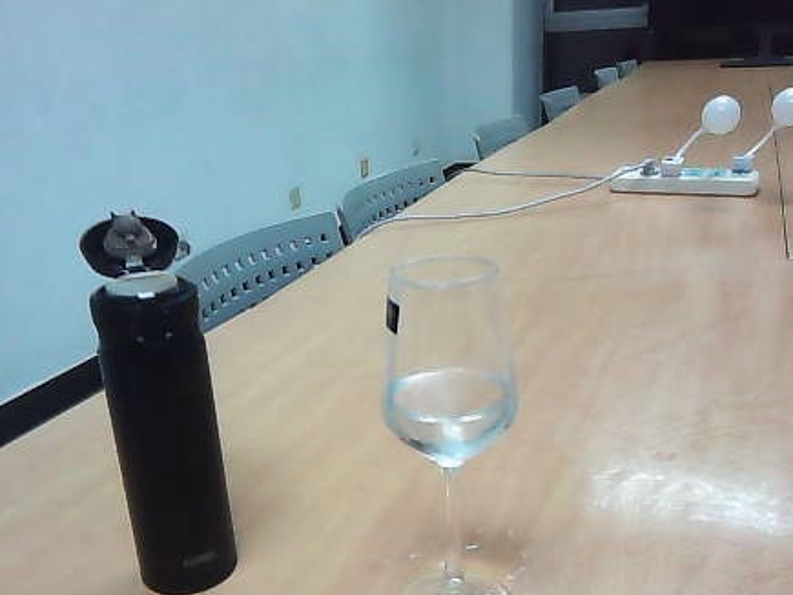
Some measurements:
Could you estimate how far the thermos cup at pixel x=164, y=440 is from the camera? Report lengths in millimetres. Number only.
515
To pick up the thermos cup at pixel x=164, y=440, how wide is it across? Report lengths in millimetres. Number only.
64
